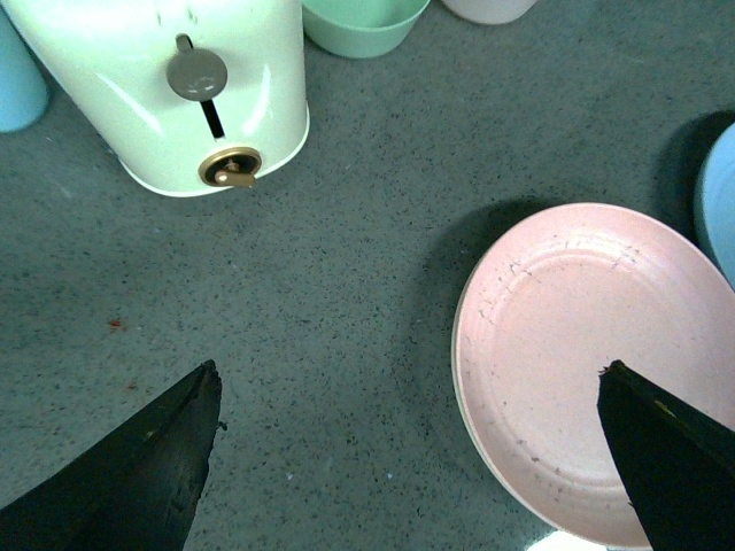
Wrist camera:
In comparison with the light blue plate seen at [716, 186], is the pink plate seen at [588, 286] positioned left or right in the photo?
Left.

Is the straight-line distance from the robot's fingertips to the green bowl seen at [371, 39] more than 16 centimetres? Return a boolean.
True

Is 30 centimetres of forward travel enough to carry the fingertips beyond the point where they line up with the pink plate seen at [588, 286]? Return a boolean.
True

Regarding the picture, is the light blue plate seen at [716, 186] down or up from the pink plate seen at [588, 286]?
Up.

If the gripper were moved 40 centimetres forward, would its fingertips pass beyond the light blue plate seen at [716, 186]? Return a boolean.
True

